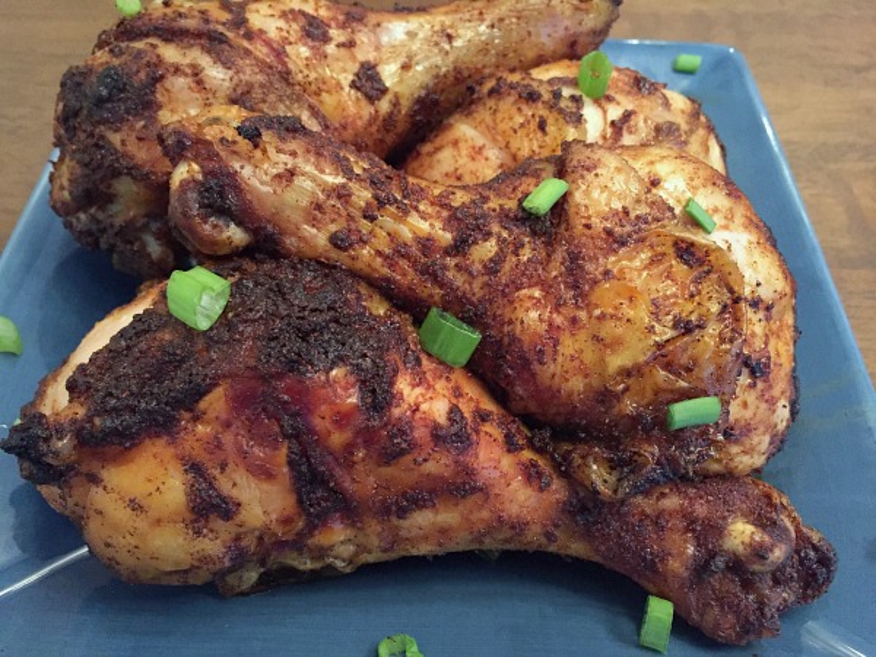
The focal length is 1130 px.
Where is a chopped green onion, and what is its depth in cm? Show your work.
Pixel: (197, 297)
Opposite edges: (168, 286), (224, 307)
Size in the image = √((224 - 168)² + (307 - 286)²) = 60 px
True size ≈ 1.0 cm
Depth = focal length × true size / size in the image = 1130 × 1.0 / 60 = 18.8 cm
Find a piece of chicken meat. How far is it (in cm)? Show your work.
Pixel: (538, 283)
Opposite edges: (165, 143), (792, 375)
Size in the image = √((792 - 165)² + (375 - 143)²) = 669 px
True size ≈ 11.9 cm
Depth = focal length × true size / size in the image = 1130 × 11.9 / 669 = 20.1 cm
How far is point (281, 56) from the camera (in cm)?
23.7
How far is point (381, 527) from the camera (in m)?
0.207
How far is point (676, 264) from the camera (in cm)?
19.8
